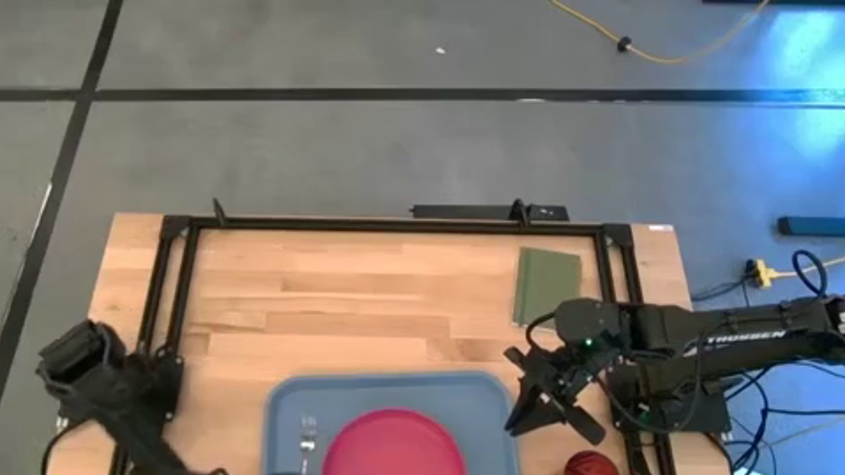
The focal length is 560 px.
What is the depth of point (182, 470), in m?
0.63
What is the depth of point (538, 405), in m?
0.79
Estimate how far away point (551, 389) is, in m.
0.81
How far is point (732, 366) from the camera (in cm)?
83.8
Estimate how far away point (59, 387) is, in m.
0.63
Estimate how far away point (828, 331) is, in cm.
69.5
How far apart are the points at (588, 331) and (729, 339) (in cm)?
19.4
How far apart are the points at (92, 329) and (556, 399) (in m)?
0.62
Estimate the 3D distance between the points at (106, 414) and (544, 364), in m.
0.54
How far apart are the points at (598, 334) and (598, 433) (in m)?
0.14
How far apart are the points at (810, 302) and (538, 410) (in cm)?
36.4
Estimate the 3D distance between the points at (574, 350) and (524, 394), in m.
0.10
